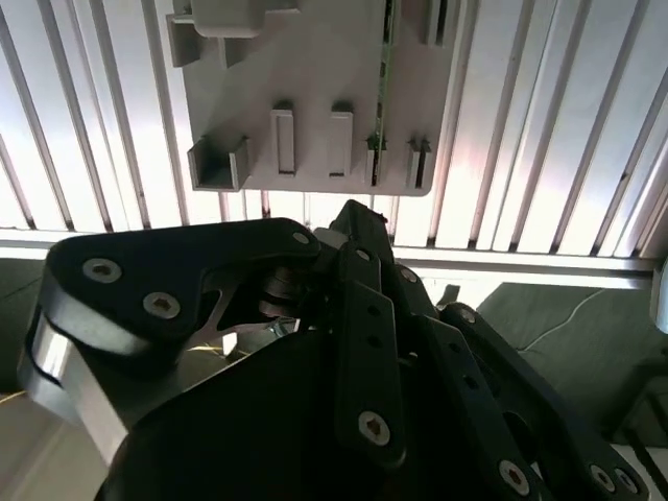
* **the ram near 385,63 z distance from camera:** 0.30 metres
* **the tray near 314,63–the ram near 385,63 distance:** 0.05 metres
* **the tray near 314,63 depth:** 0.31 metres
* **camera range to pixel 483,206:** 0.38 metres
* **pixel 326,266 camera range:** 0.12 metres
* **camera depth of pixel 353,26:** 0.30 metres
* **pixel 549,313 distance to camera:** 1.49 metres
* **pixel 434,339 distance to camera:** 0.10 metres
